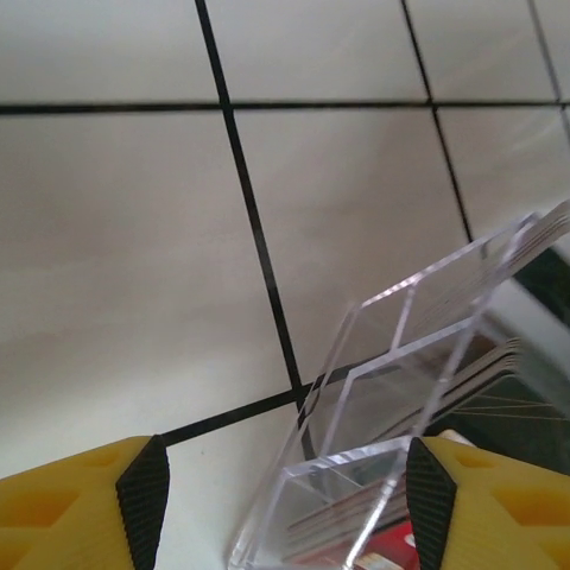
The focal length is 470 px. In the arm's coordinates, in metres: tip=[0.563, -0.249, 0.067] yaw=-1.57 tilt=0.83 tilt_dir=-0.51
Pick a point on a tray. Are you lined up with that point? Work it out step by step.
Tray: at (378, 393)
Spot straight below the gripper: (202, 439)
Offset right in the picture ≈ 0.064 m
Offset up in the picture ≈ 0.015 m
Picture right, in the arm's axes = (cos(yaw), sin(yaw)) = (cos(-1.57), sin(-1.57)) = (0.001, -1.000)
Picture up, in the arm's axes = (-sin(yaw), cos(yaw)) = (1.000, 0.001)
Move = offset right · picture right + offset up · picture up = 0.064 · (0.001, -1.000) + 0.015 · (1.000, 0.001) = (0.015, -0.064) m
New position = tip + move = (0.563, -0.249) + (0.015, -0.064) = (0.578, -0.313) m
Distance to move = √(0.015² + (-0.064)²) = 0.066 m
Lined up (within 0.02 m)? 0.066 ≥ 0.02, so no
